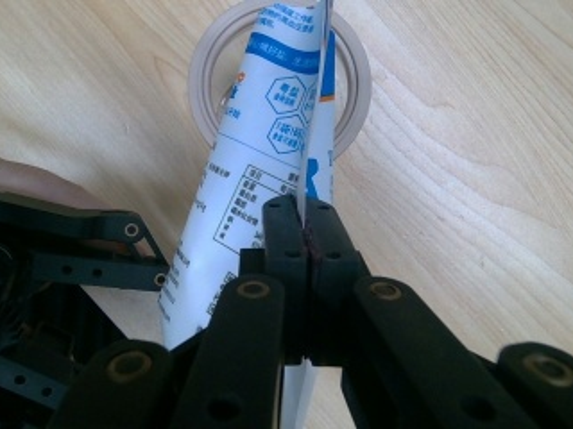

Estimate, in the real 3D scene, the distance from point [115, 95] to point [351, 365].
24.0 cm
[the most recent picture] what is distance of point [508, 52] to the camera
26.8 cm
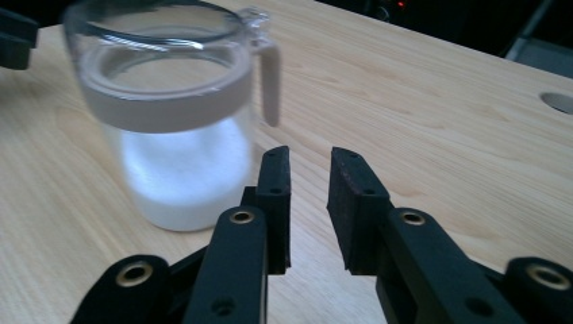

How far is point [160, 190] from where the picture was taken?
15.3 cm
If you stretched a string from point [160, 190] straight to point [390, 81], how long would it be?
27.8 cm
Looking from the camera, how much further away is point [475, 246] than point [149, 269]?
12.4 cm
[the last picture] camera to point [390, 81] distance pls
33.3 cm
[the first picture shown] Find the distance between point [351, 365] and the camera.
7.8 cm
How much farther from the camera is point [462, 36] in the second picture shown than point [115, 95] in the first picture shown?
110.4 cm
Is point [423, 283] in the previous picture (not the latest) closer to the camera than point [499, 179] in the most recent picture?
Nope
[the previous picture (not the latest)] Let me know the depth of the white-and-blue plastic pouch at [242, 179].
13.4 cm
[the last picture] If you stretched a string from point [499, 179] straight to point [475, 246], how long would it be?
7.6 cm
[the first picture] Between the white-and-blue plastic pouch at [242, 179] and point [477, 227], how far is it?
20.1 cm
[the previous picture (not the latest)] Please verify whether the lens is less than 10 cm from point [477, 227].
Nope
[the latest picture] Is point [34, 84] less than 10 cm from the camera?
Nope
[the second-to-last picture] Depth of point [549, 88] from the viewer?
27.1 cm
